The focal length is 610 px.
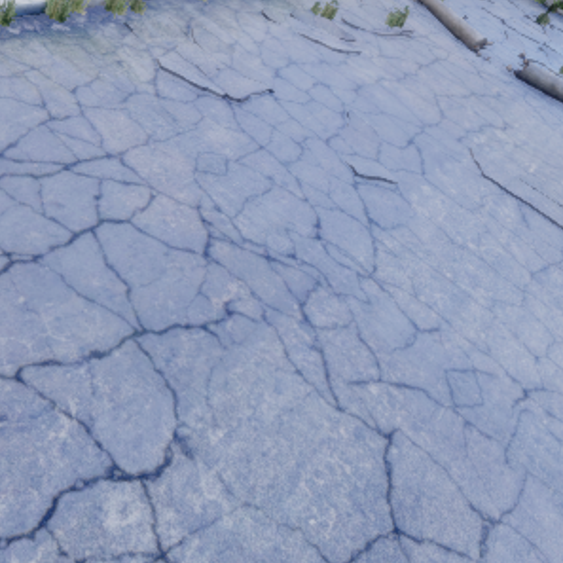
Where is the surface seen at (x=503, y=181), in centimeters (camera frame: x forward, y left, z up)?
(920, -303, 151)

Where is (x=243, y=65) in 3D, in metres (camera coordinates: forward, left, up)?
(7.95, 0.52, 2.96)

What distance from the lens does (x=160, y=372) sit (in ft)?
14.3

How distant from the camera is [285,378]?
16.2ft

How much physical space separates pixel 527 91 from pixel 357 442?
10.3 meters

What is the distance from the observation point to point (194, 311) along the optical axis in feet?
16.0

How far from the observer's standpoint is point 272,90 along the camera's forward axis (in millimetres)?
7768

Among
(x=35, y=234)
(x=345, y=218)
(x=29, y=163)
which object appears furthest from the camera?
(x=345, y=218)

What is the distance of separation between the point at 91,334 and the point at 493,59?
39.2 ft

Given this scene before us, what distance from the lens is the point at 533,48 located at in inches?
610

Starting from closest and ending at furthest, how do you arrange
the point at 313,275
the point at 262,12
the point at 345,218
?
the point at 313,275
the point at 345,218
the point at 262,12

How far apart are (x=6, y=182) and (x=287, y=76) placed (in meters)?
4.85

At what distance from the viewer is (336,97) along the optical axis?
340 inches

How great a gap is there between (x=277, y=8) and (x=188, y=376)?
25.0ft

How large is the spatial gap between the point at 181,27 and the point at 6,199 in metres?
4.46

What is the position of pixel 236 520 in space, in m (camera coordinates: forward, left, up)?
(4.03, 0.32, -1.42)

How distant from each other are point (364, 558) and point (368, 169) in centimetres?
451

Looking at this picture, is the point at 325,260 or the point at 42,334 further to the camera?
the point at 325,260

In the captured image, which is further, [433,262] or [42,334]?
[433,262]

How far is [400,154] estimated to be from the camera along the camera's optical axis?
8.37 m

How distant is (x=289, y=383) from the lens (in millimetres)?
4920

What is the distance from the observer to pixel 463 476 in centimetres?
526
